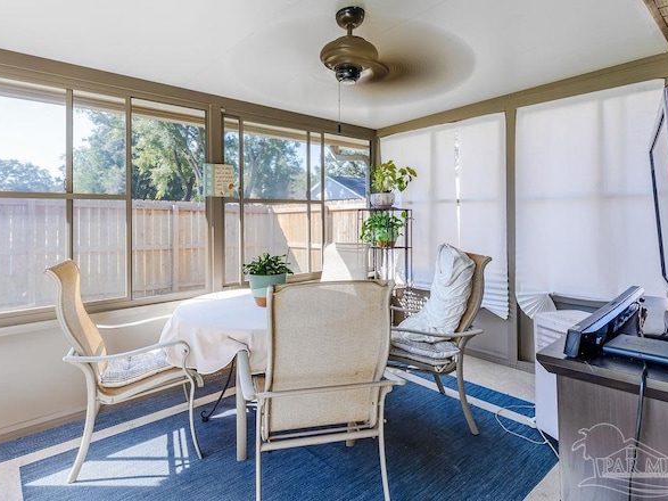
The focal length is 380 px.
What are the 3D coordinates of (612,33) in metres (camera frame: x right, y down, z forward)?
(1.61, -1.25, 2.18)

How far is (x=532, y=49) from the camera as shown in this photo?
237 cm

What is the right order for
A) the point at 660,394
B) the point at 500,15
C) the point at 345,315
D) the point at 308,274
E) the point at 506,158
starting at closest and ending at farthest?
the point at 660,394, the point at 345,315, the point at 500,15, the point at 506,158, the point at 308,274

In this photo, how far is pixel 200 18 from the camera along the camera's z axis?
1.98m

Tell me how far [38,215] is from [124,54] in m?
1.20

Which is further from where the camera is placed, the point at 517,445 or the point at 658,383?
the point at 517,445

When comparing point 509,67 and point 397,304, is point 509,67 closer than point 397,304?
Yes

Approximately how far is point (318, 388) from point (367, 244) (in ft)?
7.88

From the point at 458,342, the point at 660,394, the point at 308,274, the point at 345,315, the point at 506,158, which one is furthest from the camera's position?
the point at 308,274

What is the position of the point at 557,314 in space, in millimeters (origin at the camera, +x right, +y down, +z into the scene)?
(1305, 377, 2212)

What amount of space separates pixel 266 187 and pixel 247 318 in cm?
177

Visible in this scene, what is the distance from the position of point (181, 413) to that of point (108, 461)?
558 millimetres

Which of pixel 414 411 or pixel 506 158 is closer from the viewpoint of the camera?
pixel 414 411

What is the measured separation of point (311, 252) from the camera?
3935 mm

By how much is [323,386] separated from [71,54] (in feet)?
8.33

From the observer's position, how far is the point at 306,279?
3829 mm

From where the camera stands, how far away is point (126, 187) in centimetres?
281

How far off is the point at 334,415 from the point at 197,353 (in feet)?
2.63

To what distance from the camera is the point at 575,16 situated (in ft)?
6.50

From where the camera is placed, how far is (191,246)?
3.20m

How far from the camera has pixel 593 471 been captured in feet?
2.73

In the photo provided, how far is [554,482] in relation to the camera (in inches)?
72.1

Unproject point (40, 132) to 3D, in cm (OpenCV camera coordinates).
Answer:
(-194, -78, 251)
